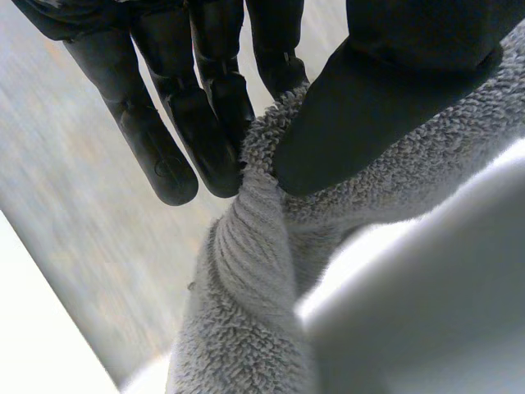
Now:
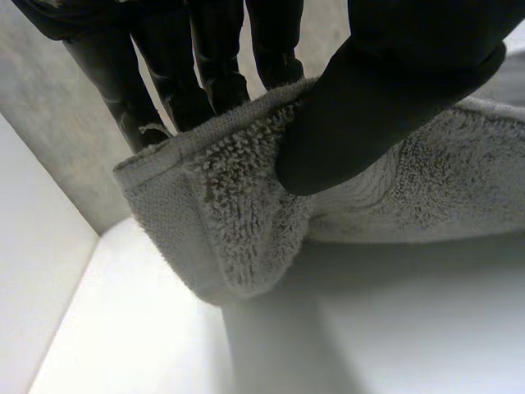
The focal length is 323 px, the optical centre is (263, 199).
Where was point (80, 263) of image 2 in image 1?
out of view
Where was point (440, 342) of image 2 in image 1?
out of view
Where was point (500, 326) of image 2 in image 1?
out of view
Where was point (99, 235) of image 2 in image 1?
[120, 390]
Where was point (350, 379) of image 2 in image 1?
out of view
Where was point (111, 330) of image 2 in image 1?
out of view
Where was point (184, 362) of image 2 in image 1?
out of view
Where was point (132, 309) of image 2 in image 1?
out of view
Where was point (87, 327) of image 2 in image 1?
out of view
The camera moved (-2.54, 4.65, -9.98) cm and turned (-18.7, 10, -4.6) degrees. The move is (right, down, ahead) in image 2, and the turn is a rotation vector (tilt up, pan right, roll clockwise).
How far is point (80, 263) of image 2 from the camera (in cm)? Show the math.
Same point in image 1: out of view, so can't triangulate
Estimated depth ≈ 58.3 cm
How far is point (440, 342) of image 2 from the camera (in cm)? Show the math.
Same point in image 1: out of view, so can't triangulate
Estimated depth ≈ 22.1 cm
